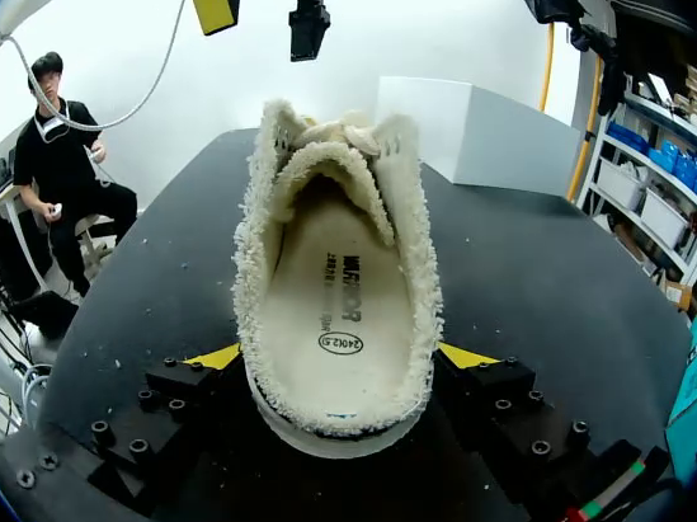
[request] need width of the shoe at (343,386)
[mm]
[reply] 71 mm
